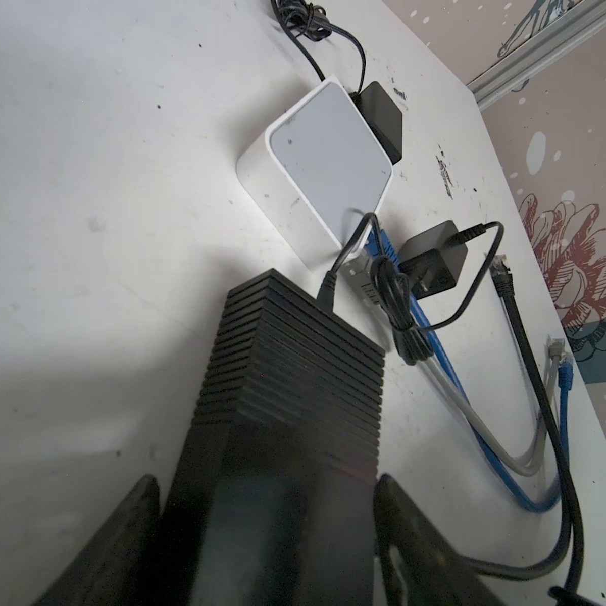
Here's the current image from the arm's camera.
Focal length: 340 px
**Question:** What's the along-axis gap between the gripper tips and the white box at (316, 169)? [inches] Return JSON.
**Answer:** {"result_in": 4.2}

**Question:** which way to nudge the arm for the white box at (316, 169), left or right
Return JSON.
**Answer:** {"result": "right"}

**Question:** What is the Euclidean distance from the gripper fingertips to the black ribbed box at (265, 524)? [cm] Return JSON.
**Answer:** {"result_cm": 0.8}

